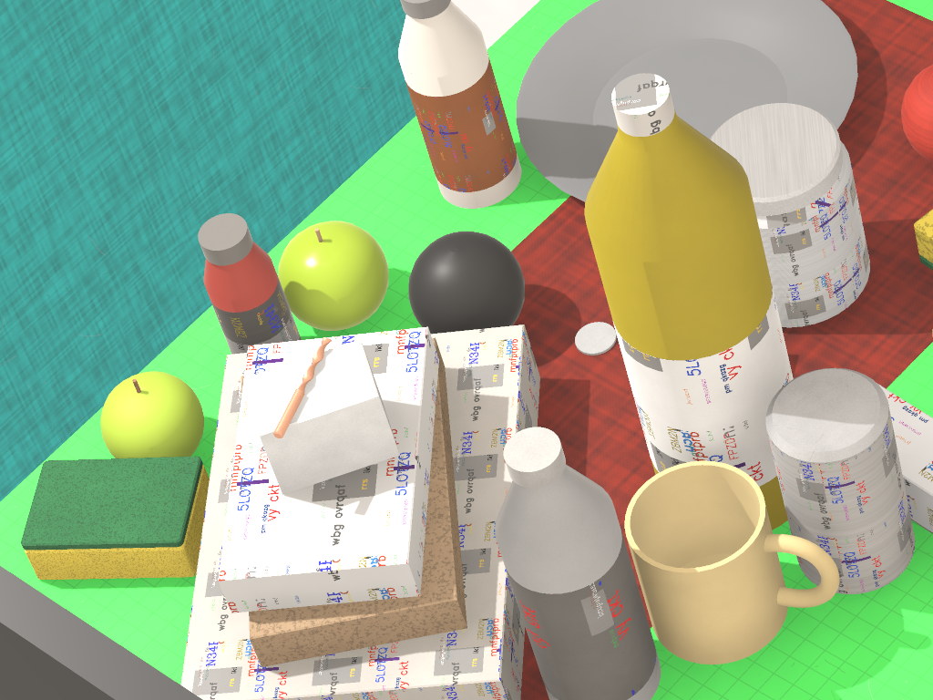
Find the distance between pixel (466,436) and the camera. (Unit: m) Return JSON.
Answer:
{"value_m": 2.04}
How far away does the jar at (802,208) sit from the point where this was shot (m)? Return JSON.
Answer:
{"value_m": 2.04}
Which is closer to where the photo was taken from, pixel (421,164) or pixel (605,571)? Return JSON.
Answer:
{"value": "pixel (605,571)"}
